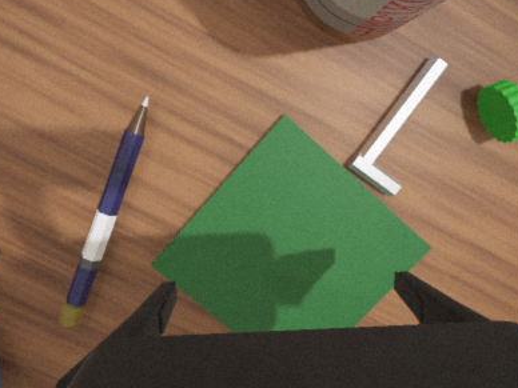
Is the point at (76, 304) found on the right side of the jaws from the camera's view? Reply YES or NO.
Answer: NO.
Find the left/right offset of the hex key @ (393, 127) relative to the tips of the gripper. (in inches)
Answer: Approximately 2.2 inches to the right.
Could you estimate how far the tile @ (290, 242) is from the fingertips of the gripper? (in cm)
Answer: Distance is 5.2 centimetres.
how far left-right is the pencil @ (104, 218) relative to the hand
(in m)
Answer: Roughly 0.086 metres to the left.
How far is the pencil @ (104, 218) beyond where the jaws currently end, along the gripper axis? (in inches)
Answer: Roughly 1.8 inches.
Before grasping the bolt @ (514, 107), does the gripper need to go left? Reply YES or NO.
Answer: NO.
